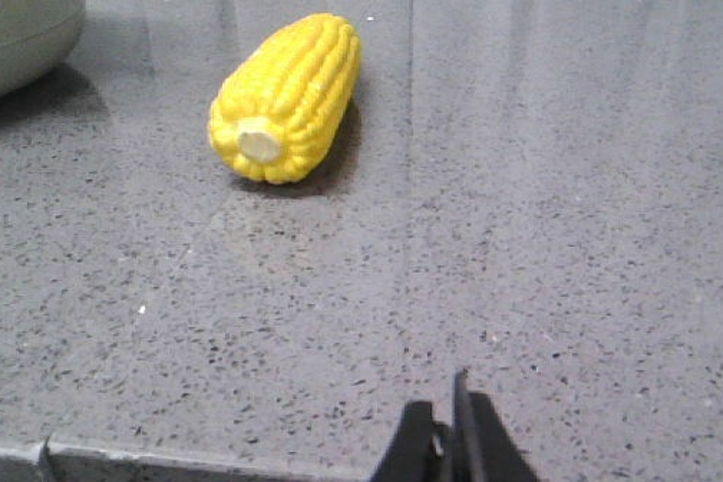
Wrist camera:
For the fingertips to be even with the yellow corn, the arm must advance 19 cm.
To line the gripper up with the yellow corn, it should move 7 cm to the left and 3 cm up.
